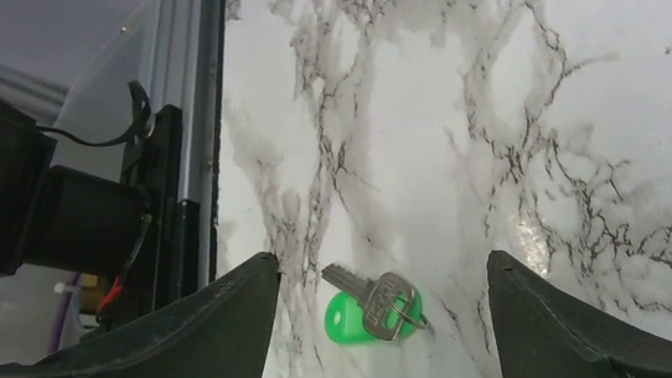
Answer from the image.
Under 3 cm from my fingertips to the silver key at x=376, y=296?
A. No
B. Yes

A

